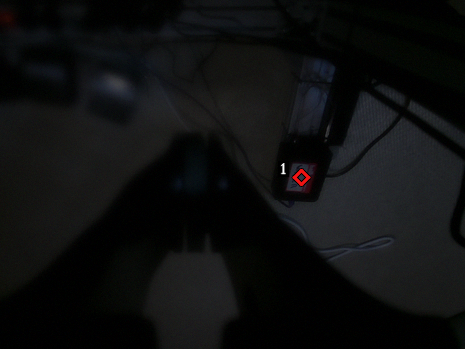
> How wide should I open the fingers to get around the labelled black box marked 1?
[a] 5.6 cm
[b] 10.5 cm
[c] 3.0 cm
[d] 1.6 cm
b
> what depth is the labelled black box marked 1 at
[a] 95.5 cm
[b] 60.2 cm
b
